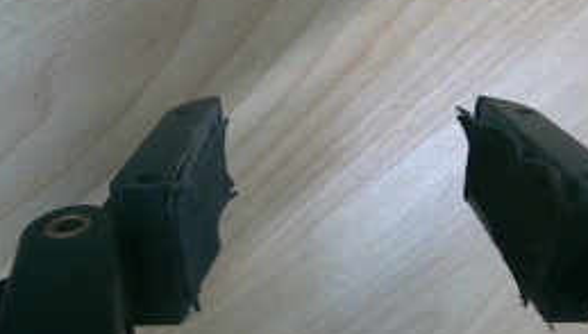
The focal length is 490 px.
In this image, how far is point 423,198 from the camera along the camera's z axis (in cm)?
15.6

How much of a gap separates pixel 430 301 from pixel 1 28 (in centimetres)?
15.1

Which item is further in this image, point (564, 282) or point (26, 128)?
point (26, 128)

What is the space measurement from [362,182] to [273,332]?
53 millimetres

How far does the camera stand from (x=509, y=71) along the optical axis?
157 mm

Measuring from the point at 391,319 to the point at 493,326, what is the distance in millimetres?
35

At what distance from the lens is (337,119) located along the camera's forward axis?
0.15 metres

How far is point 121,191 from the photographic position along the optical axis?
0.08m

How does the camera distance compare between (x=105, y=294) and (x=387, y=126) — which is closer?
(x=105, y=294)

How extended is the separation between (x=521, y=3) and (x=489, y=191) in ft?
0.29

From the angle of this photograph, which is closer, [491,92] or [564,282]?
[564,282]

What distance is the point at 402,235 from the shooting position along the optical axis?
15.6cm

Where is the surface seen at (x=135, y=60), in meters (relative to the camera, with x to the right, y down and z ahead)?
(-0.046, -0.031, 0.143)

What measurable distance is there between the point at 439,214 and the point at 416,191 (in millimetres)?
11

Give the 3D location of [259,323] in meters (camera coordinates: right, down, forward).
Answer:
(-0.010, 0.048, 0.152)

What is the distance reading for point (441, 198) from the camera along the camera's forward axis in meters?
0.16

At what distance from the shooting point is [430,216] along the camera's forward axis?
15.7cm

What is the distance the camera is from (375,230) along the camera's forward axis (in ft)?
0.51

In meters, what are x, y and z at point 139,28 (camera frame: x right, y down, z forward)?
(-0.044, -0.040, 0.143)

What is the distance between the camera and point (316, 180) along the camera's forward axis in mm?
152
